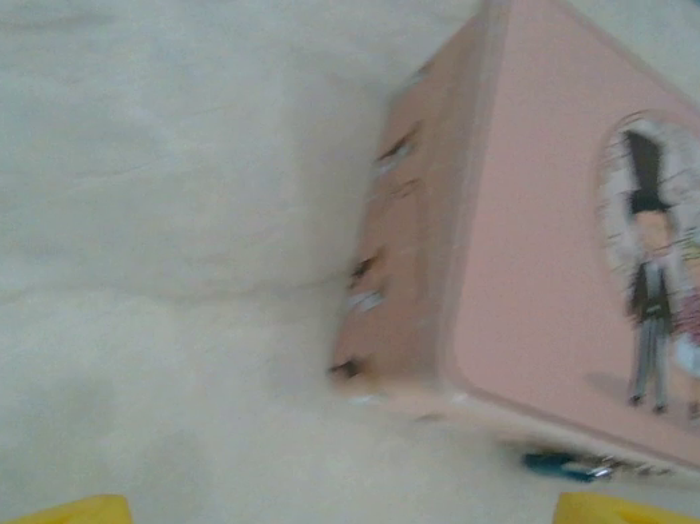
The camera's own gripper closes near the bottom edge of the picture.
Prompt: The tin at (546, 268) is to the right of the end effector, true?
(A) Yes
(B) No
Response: A

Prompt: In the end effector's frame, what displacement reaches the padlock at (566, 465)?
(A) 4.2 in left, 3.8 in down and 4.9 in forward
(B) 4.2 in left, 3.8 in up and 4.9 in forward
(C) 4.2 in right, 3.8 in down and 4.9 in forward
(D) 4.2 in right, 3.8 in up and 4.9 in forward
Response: C

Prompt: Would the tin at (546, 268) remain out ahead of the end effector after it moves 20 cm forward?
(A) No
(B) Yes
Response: A

